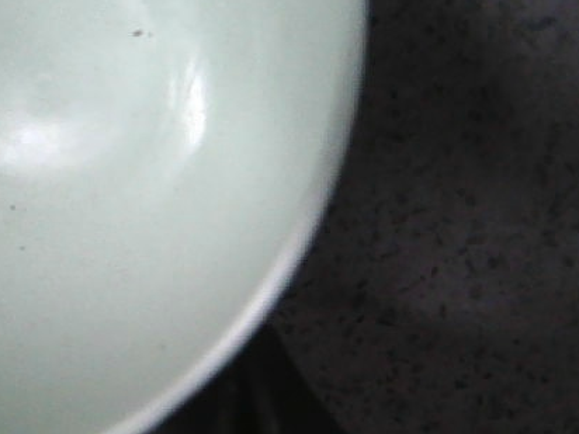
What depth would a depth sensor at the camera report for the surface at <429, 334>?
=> 5.6 inches
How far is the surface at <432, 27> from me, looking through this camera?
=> 5.5 inches
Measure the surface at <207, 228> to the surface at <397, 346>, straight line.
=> 1.8 inches
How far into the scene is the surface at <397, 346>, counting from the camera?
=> 5.6 inches
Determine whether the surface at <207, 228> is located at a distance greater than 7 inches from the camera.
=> no
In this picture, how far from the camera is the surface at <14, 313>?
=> 5.1 inches
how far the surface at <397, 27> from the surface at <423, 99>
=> 0.6 inches
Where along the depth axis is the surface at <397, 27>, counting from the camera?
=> 5.5 inches
